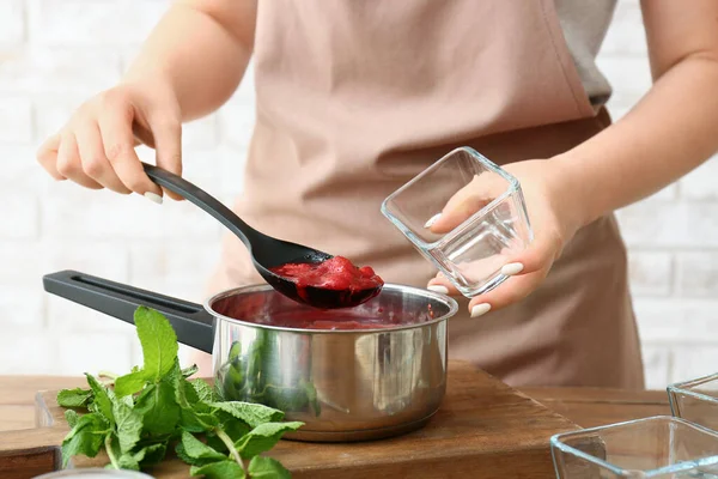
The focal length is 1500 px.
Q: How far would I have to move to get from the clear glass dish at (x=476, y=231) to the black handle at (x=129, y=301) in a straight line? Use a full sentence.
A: A string stretched from the clear glass dish at (x=476, y=231) to the black handle at (x=129, y=301) would measure 23.5 cm.
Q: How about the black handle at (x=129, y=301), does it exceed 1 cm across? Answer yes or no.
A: yes
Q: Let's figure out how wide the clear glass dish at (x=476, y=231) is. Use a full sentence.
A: The span of the clear glass dish at (x=476, y=231) from edge to edge is 8.1 cm.
